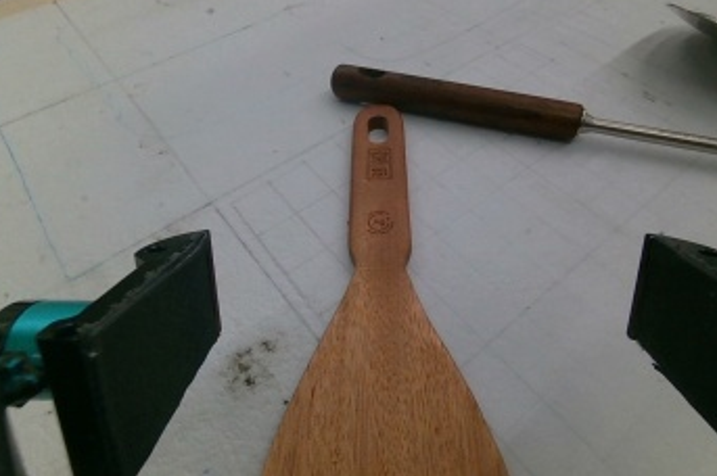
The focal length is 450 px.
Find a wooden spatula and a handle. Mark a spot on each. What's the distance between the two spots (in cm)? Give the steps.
Wooden spatula: pixel (383, 420), depth: about 13.8 cm
Handle: pixel (500, 109), depth: about 22.1 cm
Gap in the image plane: about 13.0 cm
Depth gap = 22.1 - 13.8 = 8.3 cm
Total distance = sqrt(gap in the image plane^2 + depth gap^2) = sqrt(13.0^2 + 8.3^2) = 15.4 cm
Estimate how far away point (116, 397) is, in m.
0.061
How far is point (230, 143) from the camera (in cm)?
22.6
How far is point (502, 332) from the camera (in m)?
0.161
